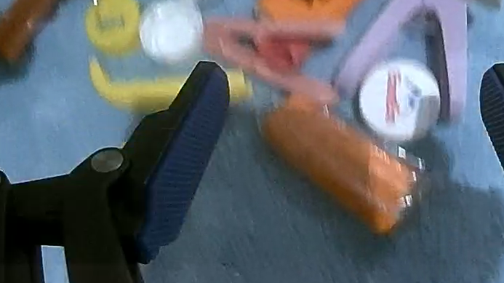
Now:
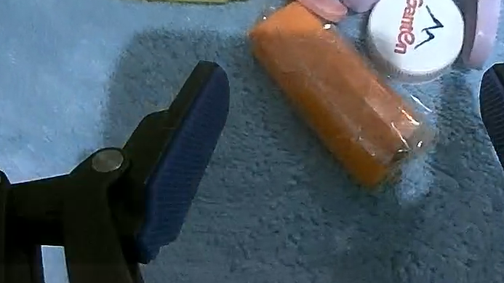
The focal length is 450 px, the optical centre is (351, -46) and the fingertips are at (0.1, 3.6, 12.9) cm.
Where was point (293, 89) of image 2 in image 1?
[306, 167]
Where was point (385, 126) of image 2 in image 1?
[389, 183]
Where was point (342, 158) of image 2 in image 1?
[358, 215]
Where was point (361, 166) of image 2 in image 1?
[375, 219]
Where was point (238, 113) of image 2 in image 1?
[264, 193]
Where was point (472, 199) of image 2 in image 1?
[473, 227]
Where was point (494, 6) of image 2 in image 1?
[462, 68]
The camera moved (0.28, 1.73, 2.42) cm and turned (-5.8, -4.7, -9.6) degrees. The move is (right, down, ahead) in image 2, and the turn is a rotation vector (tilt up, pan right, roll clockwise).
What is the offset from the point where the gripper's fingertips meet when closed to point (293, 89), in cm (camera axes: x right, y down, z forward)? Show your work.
Same point in image 1: (306, 167)
Lens distortion: too large to triangulate
Estimated depth ≈ 12.9 cm
Right of the camera = (x − centre x) × depth ÷ focal length = (293 − 351) × 12.9 ÷ 450 = -1.7 cm
Down from the camera = (y − centre y) × depth ÷ focal length = (89 − (-46)) × 12.9 ÷ 450 = 3.9 cm
From the fingertips = (right, down, depth) − fingertips = (-1.7, 3.9, 12.9) − (0.1, 3.6, 12.9) = (-1.8, 0.3, 0.0) cm
Between the fingers? yes
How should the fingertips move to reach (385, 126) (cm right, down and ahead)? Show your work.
Same point in image 1: (389, 183)
Lens distortion: too large to triangulate
Estimated depth ≈ 12.0 cm
Right of the camera ≈ 1.0 cm
Down from the camera ≈ 4.8 cm
From the fingertips = (right, down, depth) − fingertips = (1.0, 4.8, 12.0) − (0.1, 3.6, 12.9) = (0.9, 1.2, -0.9) cm
Between the fingers? yes
